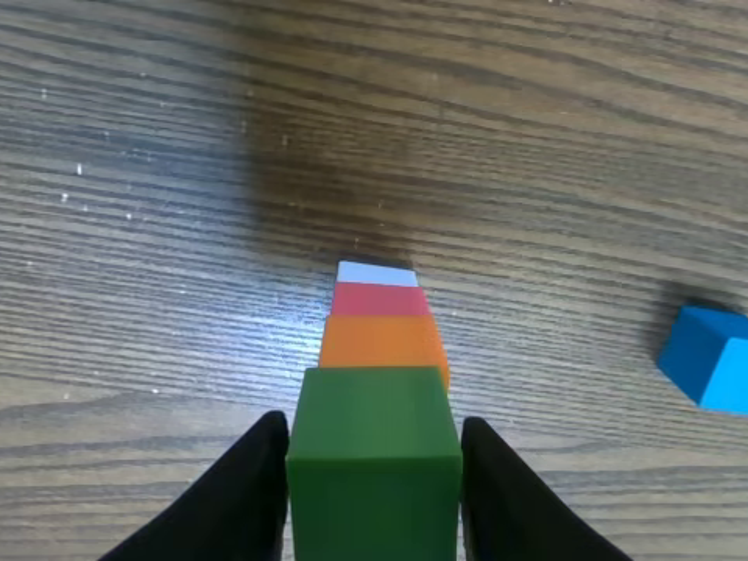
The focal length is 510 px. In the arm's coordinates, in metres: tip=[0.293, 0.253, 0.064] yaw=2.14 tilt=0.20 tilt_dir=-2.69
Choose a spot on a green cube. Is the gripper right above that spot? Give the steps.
Green cube: at (373, 424)
Spot straight below the gripper: (371, 442)
Error right in the picture ≈ 0.000 m
Error up in the picture ≈ 0.013 m
Picture right, in the arm's axes = (cos(yaw), sin(yaw)) = (cos(2.14), sin(2.14)) = (-0.539, 0.842)
Picture up, in the arm's axes = (-sin(yaw), cos(yaw)) = (-0.842, -0.539)
Move = error right · picture right + error up · picture up = 0.000 · (-0.539, 0.842) + 0.013 · (-0.842, -0.539) = (-0.011, -0.007) m
Goal = tip + move = (0.293, 0.253) + (-0.011, -0.007) = (0.282, 0.246) m
Length of the move = √((-0.011)² + (-0.007)²) = 0.013 m
Lined up (within 0.02 m)? 0.013 < 0.02, so yes
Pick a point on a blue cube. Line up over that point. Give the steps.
Blue cube: at (730, 362)
Spot straight below the gripper: (371, 442)
Error right in the picture ≈ 0.113 m
Error up in the picture ≈ -0.008 m, ignoring height (the point only appears above the landing spot because of the viewpoint)
Picture right, in the arm's axes = (cos(yaw), sin(yaw)) = (cos(2.14), sin(2.14)) = (-0.539, 0.842)
Picture up, in the arm's axes = (-sin(yaw), cos(yaw)) = (-0.842, -0.539)
Move = error right · picture right + error up · picture up = 0.113 · (-0.539, 0.842) + (-0.008) · (-0.842, -0.539) = (-0.054, 0.099) m
Goal = tip + move = (0.293, 0.253) + (-0.054, 0.099) = (0.239, 0.352) m
Length of the move = √((-0.054)² + 0.099²) = 0.113 m
Lined up before moving (within 0.02 m)? 0.113 ≥ 0.02, so no
